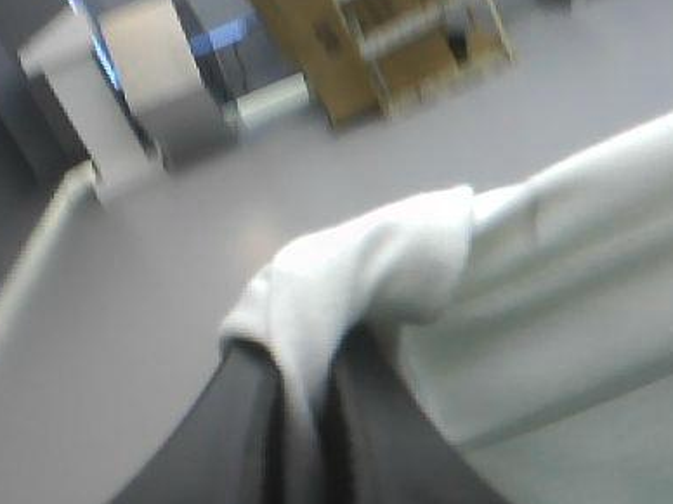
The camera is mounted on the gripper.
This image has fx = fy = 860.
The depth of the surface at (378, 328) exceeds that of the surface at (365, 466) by 37 mm.
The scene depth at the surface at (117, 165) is 6039 mm.
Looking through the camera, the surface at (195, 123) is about 5786 mm away.
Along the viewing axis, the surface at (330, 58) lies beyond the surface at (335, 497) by 5084 mm.
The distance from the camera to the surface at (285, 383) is 103 mm.
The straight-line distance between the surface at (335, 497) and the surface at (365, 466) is 19 mm.
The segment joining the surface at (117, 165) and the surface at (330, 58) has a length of 1847 mm.
